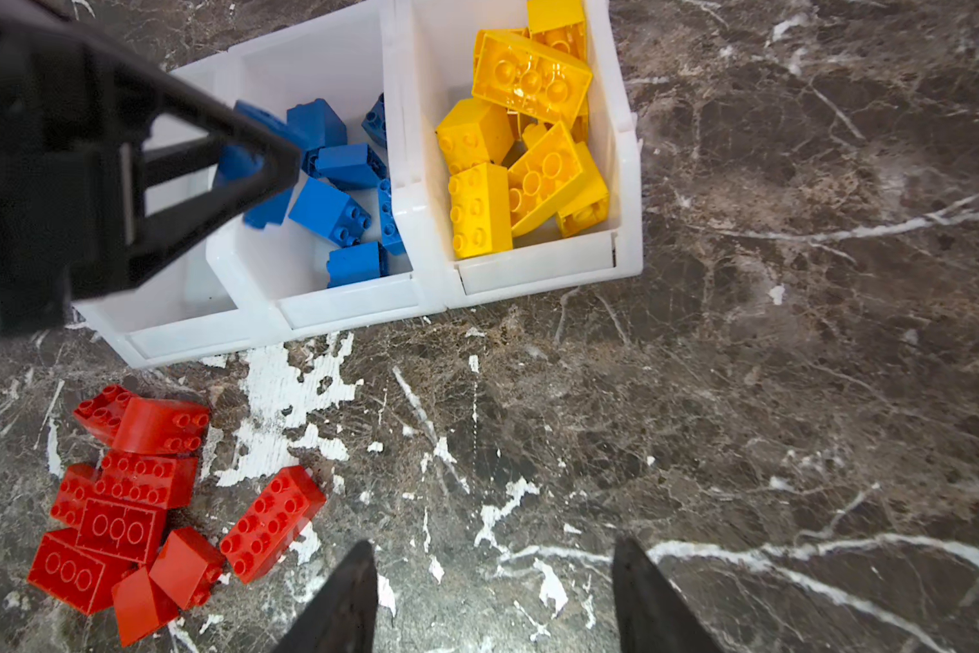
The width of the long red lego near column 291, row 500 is 3.3 centimetres.
